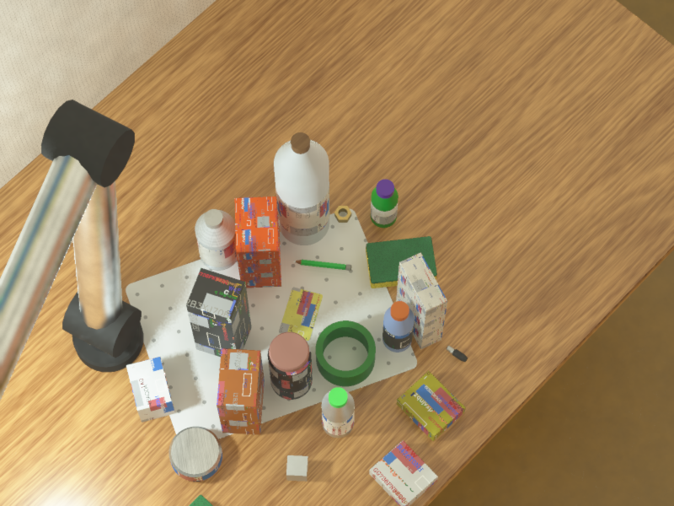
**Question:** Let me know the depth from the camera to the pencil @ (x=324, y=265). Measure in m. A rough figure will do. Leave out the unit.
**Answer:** 2.9

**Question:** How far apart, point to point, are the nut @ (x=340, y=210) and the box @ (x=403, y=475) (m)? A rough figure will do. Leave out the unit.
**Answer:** 0.5

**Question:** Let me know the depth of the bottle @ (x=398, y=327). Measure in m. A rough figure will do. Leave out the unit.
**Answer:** 2.7

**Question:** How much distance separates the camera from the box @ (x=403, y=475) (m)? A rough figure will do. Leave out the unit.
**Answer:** 2.7

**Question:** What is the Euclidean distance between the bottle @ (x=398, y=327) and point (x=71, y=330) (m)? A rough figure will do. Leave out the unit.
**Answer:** 0.5

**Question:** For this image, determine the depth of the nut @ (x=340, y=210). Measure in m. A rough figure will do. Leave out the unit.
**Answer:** 2.9

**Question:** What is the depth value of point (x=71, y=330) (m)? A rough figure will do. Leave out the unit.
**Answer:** 2.7

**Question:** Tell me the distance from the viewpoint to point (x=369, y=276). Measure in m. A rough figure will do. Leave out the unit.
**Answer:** 2.9

